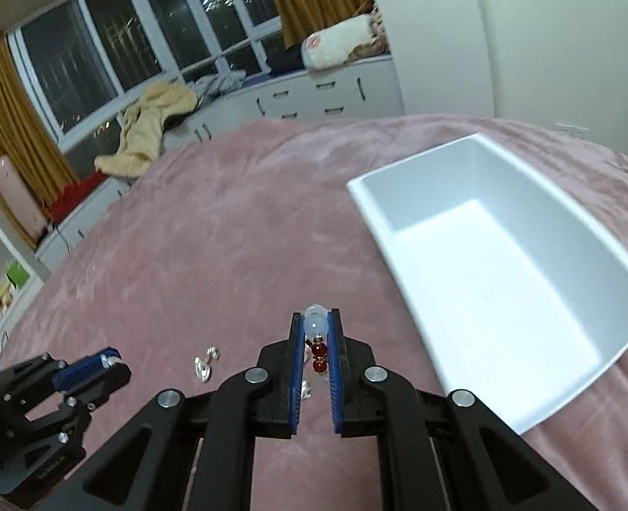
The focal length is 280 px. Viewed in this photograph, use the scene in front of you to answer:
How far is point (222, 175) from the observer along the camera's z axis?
630 mm

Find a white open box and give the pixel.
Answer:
(612, 246)

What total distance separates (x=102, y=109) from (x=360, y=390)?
253.8 cm

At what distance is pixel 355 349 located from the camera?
0.096 meters

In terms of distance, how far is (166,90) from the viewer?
66.16 inches

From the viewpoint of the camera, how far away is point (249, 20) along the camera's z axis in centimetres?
178.1

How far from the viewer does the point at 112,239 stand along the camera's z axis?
721 mm

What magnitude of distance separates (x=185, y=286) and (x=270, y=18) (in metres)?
2.392

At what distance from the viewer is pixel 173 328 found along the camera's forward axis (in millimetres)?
365

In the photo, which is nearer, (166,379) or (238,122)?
(166,379)

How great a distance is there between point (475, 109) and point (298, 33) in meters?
1.579

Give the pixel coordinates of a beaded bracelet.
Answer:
(317, 333)

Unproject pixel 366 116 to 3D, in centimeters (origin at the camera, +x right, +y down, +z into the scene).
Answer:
(30.3, -79.2, 146.5)

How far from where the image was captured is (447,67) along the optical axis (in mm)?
782

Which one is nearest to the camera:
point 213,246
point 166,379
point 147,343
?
point 166,379

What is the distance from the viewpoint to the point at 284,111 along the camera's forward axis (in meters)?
1.721

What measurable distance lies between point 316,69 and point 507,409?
1.669 m

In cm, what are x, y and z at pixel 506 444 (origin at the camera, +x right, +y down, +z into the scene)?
(4.7, 4.7, 4.6)

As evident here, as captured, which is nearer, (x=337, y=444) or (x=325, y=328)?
(x=325, y=328)

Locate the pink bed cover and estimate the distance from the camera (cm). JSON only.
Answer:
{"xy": [207, 246], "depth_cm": 46.2}
